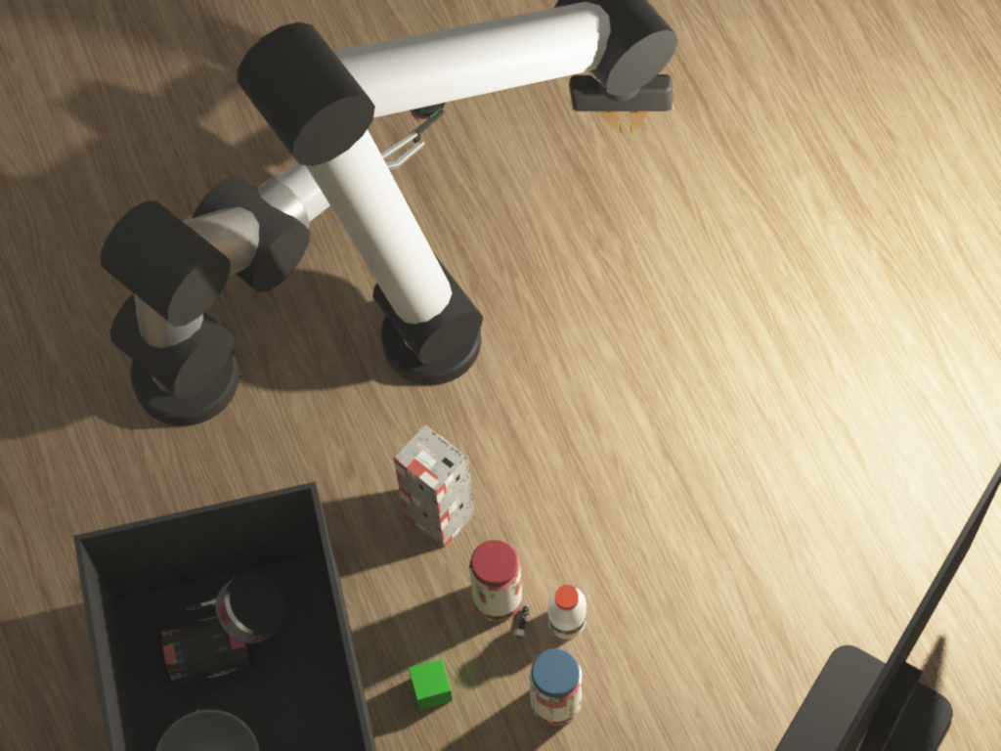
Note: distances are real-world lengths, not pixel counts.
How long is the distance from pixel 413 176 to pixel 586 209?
0.827ft

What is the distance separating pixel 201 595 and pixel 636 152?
0.883 metres

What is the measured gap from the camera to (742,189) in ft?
10.064

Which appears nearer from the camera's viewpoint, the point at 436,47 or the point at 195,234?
the point at 436,47

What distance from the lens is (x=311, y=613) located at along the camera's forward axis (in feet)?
9.227

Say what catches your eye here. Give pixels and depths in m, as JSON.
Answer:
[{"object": "bolt", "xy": [522, 624], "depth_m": 2.788}, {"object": "bottle", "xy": [566, 611], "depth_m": 2.720}]

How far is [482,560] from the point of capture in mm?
2689

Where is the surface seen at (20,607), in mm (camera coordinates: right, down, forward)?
(-626, 303, 2830)

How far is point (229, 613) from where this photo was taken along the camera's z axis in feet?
8.825

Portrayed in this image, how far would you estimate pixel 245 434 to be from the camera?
2.927m

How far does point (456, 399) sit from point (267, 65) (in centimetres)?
78.6

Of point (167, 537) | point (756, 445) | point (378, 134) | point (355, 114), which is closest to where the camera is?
point (355, 114)

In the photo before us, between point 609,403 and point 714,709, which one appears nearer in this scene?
point 714,709

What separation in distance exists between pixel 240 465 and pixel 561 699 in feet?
1.861

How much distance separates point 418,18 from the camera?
3.207 meters

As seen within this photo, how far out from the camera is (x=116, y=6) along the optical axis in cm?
323.2

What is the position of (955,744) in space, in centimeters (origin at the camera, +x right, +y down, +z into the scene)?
(57.0, 46.2, 271.7)

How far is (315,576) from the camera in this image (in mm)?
2834
